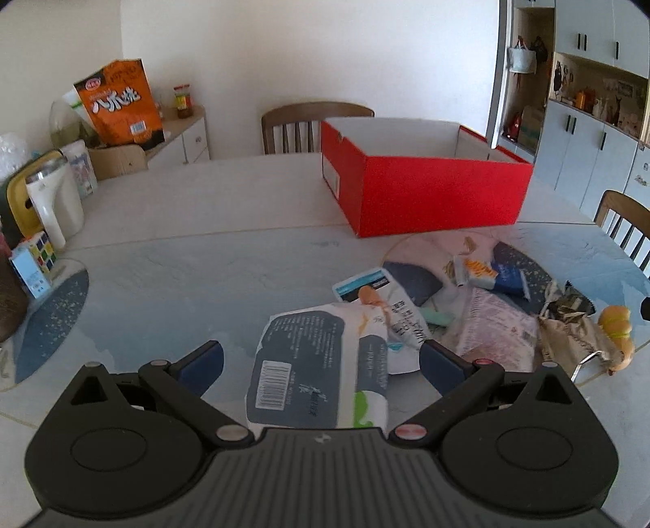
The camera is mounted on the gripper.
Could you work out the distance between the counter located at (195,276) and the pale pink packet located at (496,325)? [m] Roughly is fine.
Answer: 0.30
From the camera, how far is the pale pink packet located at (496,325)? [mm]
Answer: 208
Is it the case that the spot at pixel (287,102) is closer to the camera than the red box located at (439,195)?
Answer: No.
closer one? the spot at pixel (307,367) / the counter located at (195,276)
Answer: spot at pixel (307,367)
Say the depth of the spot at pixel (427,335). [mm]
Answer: 258
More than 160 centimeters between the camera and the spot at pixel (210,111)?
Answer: No.
